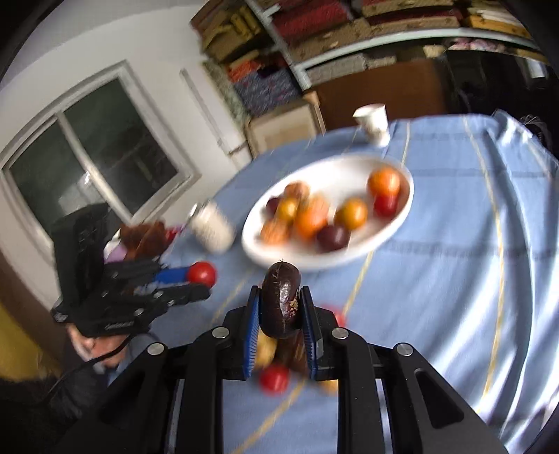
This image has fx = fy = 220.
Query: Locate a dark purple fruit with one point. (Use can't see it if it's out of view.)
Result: (x=281, y=300)
